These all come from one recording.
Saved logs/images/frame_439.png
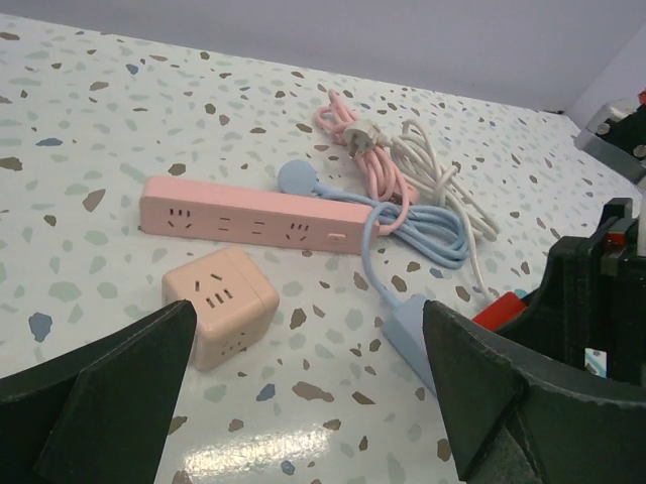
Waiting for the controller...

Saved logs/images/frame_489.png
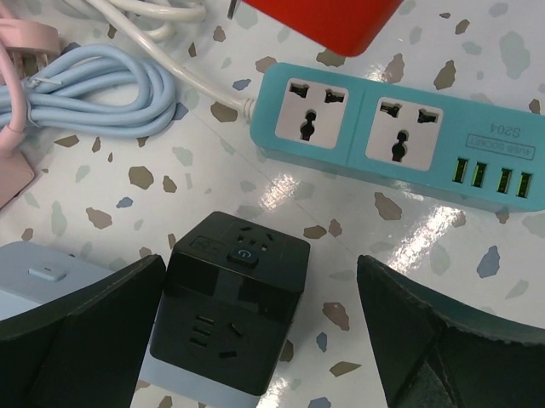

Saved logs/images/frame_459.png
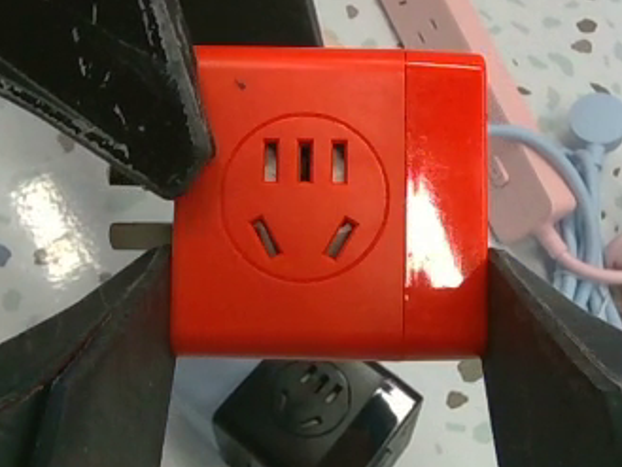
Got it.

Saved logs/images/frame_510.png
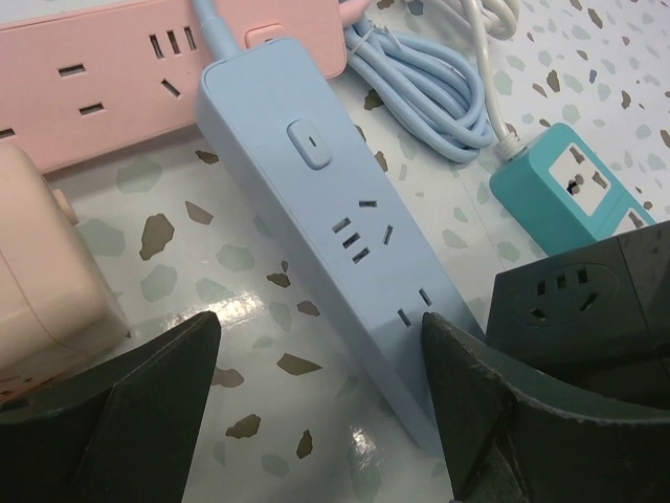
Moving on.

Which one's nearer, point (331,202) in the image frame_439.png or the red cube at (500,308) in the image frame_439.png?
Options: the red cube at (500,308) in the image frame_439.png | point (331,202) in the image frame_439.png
the red cube at (500,308) in the image frame_439.png
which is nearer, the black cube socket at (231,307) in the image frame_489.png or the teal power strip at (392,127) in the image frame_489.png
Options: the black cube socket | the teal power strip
the black cube socket
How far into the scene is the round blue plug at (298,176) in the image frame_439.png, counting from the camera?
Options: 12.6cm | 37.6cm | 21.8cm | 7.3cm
37.6cm
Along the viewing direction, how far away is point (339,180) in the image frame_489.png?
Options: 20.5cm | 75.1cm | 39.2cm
20.5cm
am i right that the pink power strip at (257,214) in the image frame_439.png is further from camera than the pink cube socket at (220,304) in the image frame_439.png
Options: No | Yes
Yes
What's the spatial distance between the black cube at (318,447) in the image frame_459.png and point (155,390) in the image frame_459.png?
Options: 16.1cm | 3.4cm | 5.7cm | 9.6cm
16.1cm
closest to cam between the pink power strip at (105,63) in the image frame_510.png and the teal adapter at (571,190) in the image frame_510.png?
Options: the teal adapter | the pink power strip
the pink power strip
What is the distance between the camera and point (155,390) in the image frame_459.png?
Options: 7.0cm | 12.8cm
12.8cm
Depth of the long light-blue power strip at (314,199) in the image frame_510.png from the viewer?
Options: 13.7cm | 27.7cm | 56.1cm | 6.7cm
13.7cm
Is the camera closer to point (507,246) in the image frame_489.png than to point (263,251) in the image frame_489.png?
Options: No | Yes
No
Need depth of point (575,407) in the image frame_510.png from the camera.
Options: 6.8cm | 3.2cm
6.8cm
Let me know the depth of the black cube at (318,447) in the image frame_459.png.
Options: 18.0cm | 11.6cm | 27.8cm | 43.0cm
27.8cm
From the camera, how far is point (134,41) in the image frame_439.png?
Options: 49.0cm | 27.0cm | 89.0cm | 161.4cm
49.0cm
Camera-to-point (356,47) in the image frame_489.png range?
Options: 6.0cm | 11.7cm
6.0cm
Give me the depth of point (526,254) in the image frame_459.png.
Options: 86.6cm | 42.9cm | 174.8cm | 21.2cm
42.9cm
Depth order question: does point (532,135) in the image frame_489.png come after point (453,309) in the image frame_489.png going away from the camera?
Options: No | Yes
Yes
